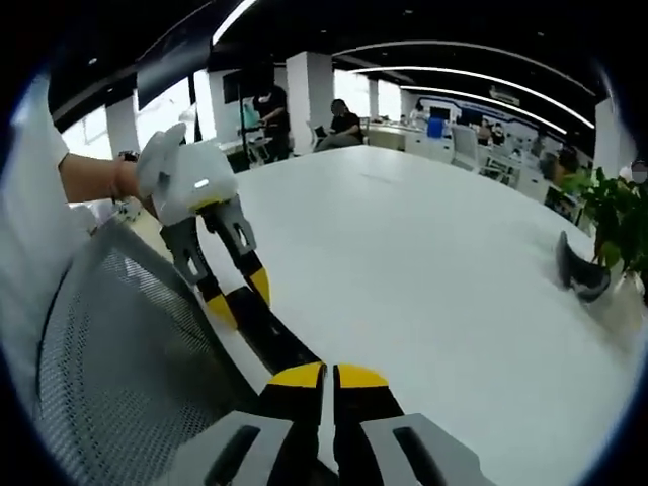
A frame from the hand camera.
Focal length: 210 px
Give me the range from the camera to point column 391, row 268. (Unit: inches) 11.5 inches.
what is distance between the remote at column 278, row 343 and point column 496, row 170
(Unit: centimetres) 281.4 centimetres.
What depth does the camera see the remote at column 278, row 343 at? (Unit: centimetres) 19.0 centimetres.
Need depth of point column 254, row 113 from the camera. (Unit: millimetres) 1582 millimetres.
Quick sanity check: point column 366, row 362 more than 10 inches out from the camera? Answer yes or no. No.
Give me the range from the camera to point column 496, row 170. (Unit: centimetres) 173.7 centimetres.
